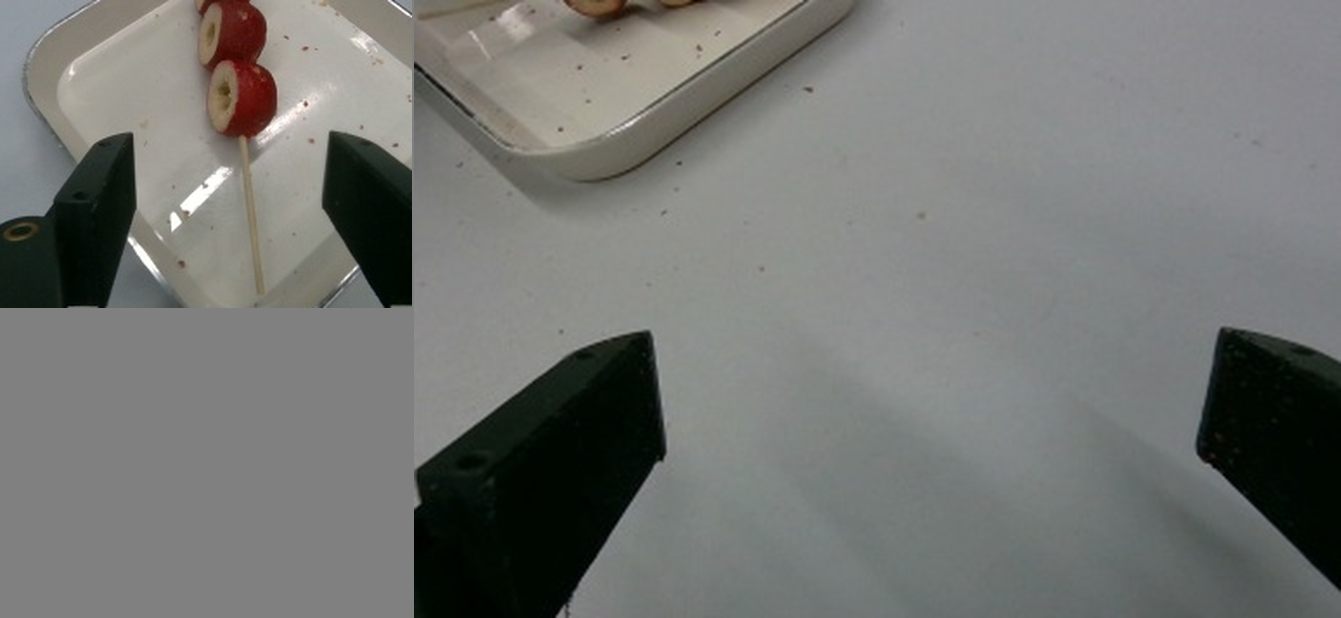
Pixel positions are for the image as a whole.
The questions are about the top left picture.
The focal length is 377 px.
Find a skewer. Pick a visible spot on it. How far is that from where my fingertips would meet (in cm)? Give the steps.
Where the fingertips would meet: pixel (222, 163), depth ~ 11.4 cm
Skewer: pixel (237, 78), depth ~ 13.3 cm
Forward = object depth - fingertip depth = 13.3 - 11.4 = 1.9 cm
Right of the fingertips ~ 0.7 cm
Down from the fingertips ~ -2.9 cm
Distance = sqrt(forward**2 + right**2 + down**2) = sqrt(1.9**2 + 0.7**2 + (-2.9)**2) = 3.5 cm
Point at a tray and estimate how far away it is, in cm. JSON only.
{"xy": [110, 61], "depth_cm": 17.4}
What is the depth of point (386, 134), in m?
0.157
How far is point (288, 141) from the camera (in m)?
0.156
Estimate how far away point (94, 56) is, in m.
0.175
